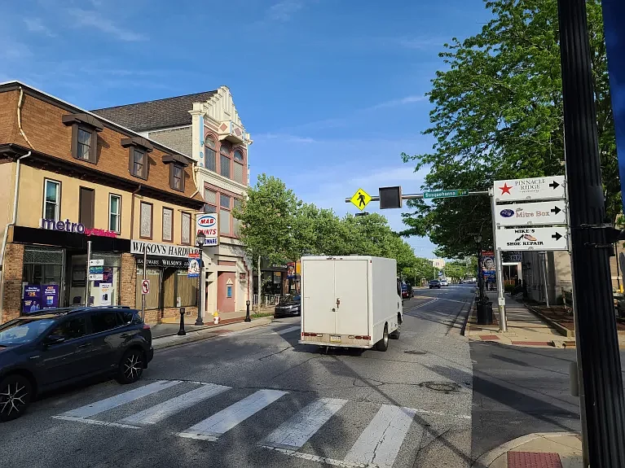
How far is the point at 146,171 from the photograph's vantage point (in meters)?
24.0

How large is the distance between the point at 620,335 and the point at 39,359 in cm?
1698

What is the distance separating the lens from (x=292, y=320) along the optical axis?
85.2ft

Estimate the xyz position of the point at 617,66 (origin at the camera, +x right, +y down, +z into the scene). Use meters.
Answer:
(2.25, -1.24, 3.29)

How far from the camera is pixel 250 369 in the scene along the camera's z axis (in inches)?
438

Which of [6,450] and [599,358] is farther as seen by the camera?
[6,450]

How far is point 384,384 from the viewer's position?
9500 mm

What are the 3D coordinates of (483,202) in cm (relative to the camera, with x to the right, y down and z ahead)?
(859, -159, 2239)

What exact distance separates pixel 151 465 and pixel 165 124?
28025mm

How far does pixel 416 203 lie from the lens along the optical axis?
84.2 ft

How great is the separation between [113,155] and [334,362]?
16.2 m

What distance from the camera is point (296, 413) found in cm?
736

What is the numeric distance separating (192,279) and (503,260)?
2680cm

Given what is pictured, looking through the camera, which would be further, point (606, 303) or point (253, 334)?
point (253, 334)

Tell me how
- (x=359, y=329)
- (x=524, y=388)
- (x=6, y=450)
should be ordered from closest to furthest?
(x=6, y=450)
(x=524, y=388)
(x=359, y=329)

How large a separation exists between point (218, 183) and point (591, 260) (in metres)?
28.2

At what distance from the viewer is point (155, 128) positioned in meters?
30.4

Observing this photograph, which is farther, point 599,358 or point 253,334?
point 253,334

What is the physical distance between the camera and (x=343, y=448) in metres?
5.84

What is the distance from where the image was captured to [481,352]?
13.9 meters

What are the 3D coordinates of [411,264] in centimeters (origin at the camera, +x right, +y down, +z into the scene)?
(1746, 530, 7838)

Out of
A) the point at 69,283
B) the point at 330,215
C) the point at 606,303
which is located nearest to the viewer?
the point at 606,303

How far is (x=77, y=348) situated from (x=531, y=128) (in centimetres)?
1649
